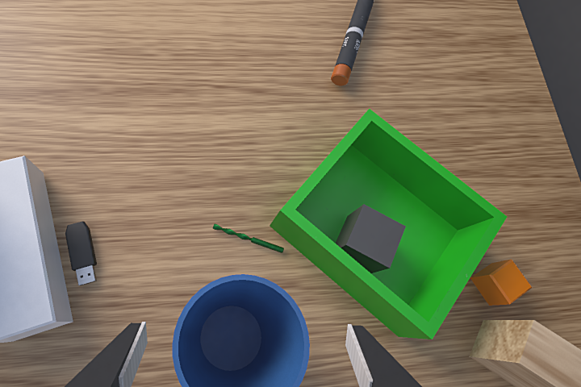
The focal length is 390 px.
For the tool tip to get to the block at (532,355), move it 19.1 centimeters right, 8.7 centimeters down and 8.8 centimeters forward.
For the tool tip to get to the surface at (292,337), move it 2.6 centimeters right, 5.2 centimeters down and 6.2 centimeters forward.
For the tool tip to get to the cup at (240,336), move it 0.6 centimeters left, 9.2 centimeters down and 11.5 centimeters forward.
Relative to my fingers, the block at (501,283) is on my right.
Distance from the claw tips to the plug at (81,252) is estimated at 18.8 centimeters.
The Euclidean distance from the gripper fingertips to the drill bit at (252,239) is 16.2 centimeters.
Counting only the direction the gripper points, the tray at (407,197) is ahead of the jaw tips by 19.6 centimeters.
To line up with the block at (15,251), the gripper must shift left.
